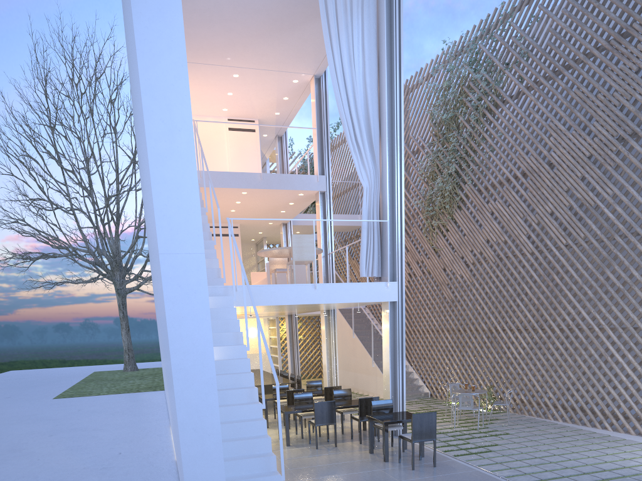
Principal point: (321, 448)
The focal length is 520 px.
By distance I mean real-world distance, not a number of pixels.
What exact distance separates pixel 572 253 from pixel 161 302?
398cm

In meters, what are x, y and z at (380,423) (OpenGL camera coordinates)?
(0.50, 0.20, -4.33)

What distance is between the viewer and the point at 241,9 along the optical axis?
444 centimetres

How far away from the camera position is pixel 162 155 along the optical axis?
6.94ft

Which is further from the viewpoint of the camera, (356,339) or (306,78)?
(356,339)

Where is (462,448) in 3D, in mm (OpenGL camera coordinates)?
(1179, -3, -4302)

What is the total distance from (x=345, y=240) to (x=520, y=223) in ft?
13.9

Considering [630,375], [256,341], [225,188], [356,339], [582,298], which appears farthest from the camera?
[356,339]

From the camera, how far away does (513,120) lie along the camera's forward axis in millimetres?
5236

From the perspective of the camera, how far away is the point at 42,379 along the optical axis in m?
13.4

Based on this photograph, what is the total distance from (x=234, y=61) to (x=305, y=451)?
13.7ft

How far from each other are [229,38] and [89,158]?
9.13 meters

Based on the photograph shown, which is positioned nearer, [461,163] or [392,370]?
[392,370]

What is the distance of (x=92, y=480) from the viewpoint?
12.8 ft

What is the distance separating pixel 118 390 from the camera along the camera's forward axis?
998 cm

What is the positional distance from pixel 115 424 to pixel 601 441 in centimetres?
522

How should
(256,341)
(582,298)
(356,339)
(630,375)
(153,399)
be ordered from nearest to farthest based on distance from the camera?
(630,375) < (582,298) < (256,341) < (356,339) < (153,399)

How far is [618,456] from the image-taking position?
384 cm

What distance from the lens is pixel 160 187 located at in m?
2.14

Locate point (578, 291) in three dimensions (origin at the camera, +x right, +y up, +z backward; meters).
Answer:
(2.41, 1.46, -4.82)

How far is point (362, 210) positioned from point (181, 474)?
287 centimetres

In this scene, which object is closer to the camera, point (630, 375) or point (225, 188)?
point (630, 375)

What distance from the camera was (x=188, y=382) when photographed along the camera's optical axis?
2334 millimetres
